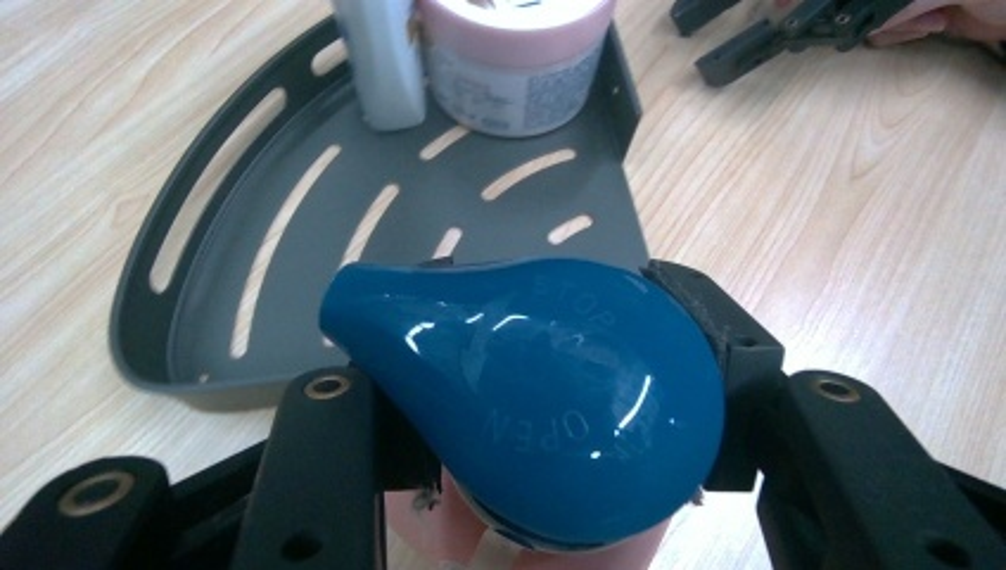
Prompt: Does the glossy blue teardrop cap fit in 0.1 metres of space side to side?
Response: yes

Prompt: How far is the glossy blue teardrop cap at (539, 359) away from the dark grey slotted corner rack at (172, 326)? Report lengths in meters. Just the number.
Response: 0.212

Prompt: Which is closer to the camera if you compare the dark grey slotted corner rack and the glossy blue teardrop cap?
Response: glossy blue teardrop cap

